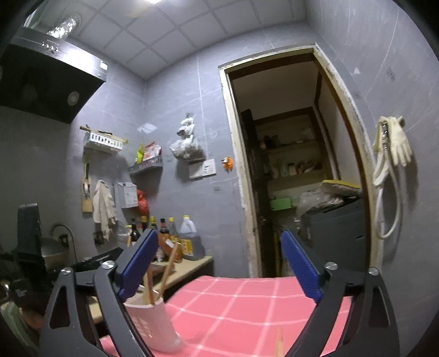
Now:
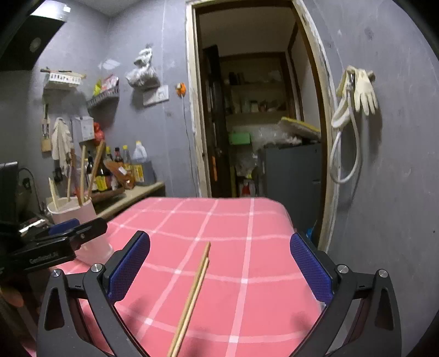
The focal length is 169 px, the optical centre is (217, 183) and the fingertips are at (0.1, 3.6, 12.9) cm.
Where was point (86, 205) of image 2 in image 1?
[159, 304]
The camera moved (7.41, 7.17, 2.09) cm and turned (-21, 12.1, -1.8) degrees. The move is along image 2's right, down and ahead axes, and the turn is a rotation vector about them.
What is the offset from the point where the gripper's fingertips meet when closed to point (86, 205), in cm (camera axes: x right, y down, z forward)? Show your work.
In image 1: (159, 304)
Lens distortion: too large to triangulate
Estimated depth ~ 22.2 cm
Right of the camera ~ -22.6 cm
Down from the camera ~ 3.7 cm
From the fingertips = (right, down, depth) - fingertips = (-22.6, 3.7, 22.2) - (0.1, 3.6, 12.9) = (-22.7, 0.1, 9.3) cm
Between the fingers? no
